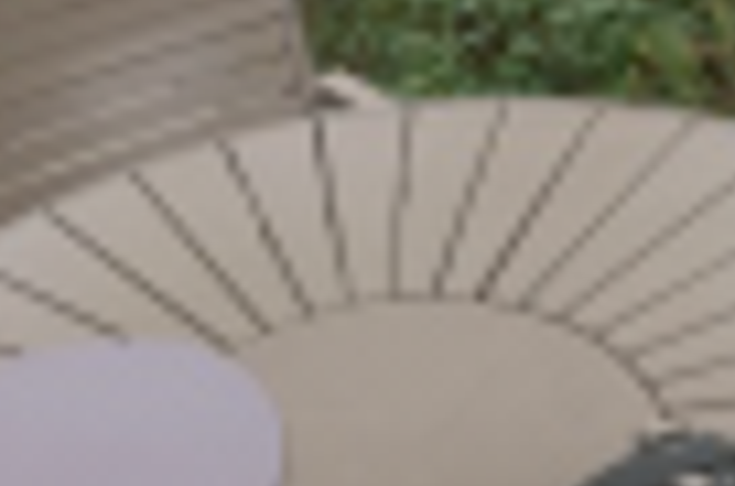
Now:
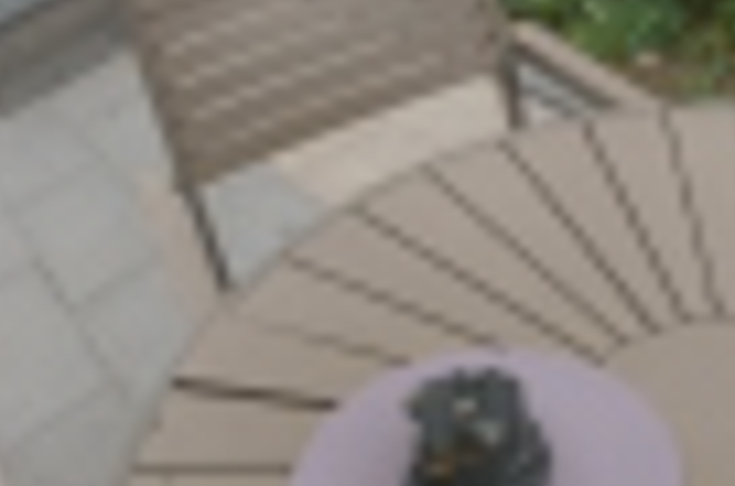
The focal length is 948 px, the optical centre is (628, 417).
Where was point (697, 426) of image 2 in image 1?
[323, 421]
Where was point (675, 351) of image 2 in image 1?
[328, 336]
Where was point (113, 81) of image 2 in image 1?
out of view
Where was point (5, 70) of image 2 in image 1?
out of view
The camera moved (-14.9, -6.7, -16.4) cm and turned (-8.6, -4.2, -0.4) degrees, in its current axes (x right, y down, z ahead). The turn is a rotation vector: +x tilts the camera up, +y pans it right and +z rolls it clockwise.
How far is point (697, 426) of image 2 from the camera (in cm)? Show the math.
Same point in image 1: (323, 421)
Lens distortion: too large to triangulate
Depth ≈ 58.3 cm
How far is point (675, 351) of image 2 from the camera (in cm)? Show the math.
Same point in image 1: (328, 336)
Lens distortion: too large to triangulate
Depth ≈ 62.7 cm
